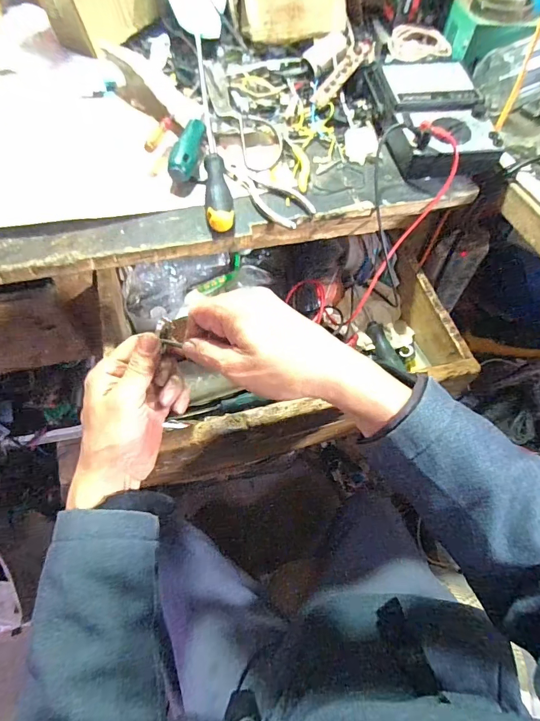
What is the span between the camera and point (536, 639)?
26.1 centimetres

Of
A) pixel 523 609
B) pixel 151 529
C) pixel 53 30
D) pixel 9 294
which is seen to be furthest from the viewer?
pixel 53 30

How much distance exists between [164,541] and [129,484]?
25.3cm

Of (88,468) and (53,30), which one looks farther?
(53,30)

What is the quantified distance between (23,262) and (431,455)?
0.393 meters

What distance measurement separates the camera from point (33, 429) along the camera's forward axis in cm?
86.2

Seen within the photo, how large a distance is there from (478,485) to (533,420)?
486mm

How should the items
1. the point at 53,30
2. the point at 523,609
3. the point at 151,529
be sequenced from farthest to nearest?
the point at 53,30 → the point at 151,529 → the point at 523,609

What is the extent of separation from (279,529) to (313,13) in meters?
0.734

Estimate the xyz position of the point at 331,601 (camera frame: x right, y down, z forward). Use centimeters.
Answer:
(7.8, 30.9, 50.5)

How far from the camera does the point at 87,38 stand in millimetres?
533

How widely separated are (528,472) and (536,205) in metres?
0.308

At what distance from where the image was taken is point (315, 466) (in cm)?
62.8

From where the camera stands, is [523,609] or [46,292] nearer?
[523,609]

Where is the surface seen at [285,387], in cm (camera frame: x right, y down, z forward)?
(1.1, 1.8, 26.8)

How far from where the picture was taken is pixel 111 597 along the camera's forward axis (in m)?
0.286

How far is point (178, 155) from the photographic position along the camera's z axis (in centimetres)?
41.4

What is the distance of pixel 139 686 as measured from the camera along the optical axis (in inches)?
10.86

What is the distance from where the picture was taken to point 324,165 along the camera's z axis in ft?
1.518

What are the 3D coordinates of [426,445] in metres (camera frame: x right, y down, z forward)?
(0.107, 0.058, 0.269)

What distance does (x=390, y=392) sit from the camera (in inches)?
10.89

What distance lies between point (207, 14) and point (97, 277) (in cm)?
42.1

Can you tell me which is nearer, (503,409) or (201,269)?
(201,269)
